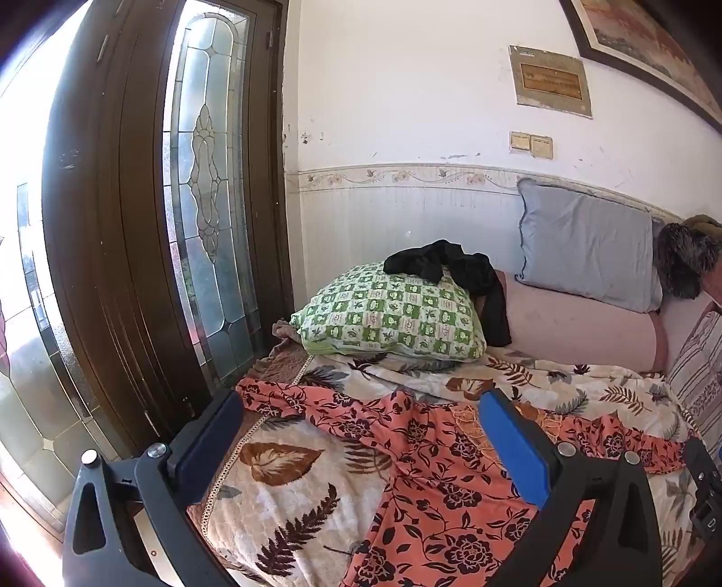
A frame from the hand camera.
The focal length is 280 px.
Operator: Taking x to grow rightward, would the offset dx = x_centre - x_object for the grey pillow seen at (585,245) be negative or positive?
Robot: negative
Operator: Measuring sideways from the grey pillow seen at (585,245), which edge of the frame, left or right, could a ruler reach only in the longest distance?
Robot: left
